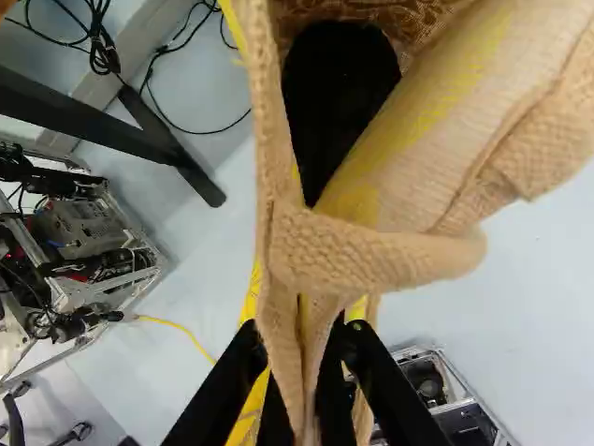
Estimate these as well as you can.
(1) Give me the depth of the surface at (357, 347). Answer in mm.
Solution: Somewhere near 113 mm.
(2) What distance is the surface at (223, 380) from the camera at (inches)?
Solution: It's about 3.8 in away.
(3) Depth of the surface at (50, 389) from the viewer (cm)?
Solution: Close to 102.6 cm.
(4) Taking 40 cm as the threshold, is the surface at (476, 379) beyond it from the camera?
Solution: yes
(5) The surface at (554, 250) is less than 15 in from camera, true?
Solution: no
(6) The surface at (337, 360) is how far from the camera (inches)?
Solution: 4.1 in.
